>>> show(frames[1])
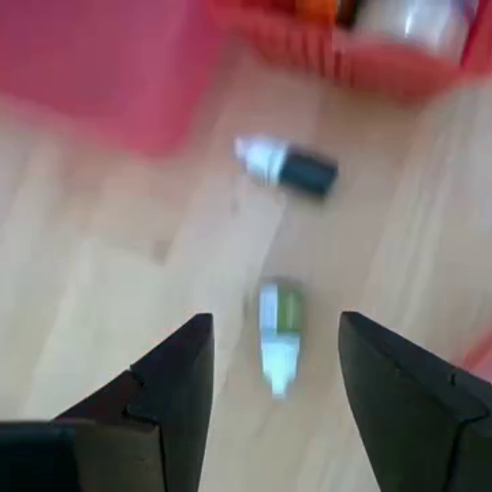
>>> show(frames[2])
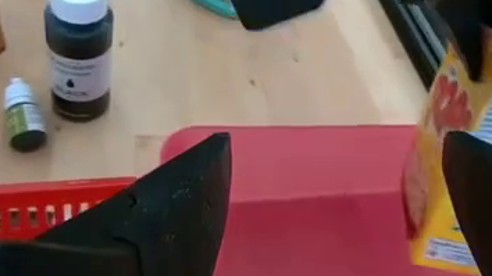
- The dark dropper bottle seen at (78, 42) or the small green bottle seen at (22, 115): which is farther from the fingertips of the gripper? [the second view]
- the small green bottle
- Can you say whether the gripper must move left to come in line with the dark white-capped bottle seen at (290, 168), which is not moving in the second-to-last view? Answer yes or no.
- no
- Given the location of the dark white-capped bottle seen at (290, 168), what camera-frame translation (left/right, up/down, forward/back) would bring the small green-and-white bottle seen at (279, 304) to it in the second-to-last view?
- right by 0.2 inches, then up by 2.4 inches, then forward by 0.3 inches
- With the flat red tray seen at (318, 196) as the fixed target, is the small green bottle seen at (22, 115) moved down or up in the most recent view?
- down
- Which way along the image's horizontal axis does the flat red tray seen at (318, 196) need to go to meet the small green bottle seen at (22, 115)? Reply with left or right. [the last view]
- left
